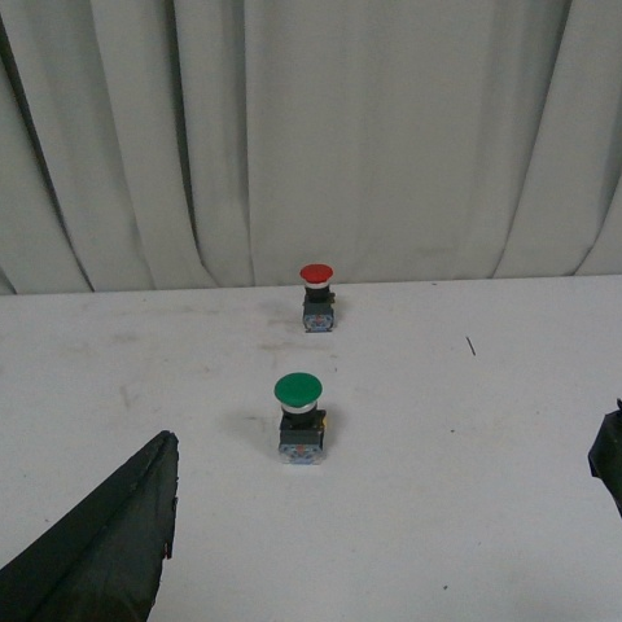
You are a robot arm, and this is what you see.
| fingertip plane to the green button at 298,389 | 26 cm |
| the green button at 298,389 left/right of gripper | left |
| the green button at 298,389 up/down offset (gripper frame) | 19 cm down |
